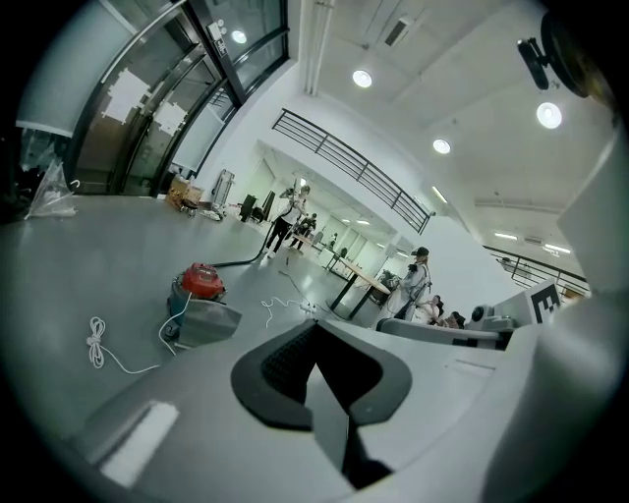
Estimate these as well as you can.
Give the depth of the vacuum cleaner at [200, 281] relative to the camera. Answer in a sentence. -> The range from the camera to the vacuum cleaner at [200, 281] is 65 cm.
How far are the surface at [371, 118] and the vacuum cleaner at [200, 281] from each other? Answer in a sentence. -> Between the surface at [371, 118] and the vacuum cleaner at [200, 281], the distance is 611 cm.
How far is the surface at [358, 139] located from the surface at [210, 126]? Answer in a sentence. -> The estimated distance from the surface at [210, 126] to the surface at [358, 139] is 429 cm.
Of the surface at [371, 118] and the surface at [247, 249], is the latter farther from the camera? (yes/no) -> No
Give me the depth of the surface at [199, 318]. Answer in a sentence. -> Relative to the camera, the surface at [199, 318] sits at a depth of 60 cm.
